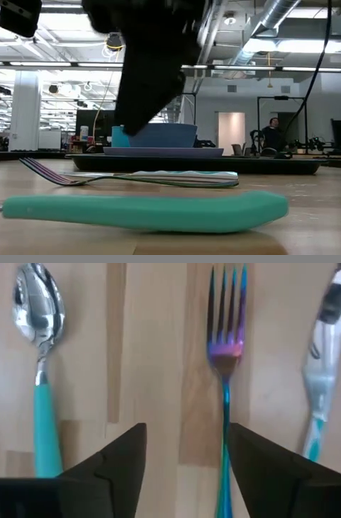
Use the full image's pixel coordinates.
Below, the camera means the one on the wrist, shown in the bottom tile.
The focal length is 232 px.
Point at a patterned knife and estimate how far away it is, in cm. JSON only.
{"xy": [324, 369], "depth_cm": 14.9}
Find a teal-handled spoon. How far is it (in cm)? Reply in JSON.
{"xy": [43, 390], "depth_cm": 16.1}
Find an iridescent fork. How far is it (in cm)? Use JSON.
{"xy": [225, 355], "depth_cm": 15.7}
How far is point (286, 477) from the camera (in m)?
0.062
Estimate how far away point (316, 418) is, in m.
0.148
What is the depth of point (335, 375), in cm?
14.9
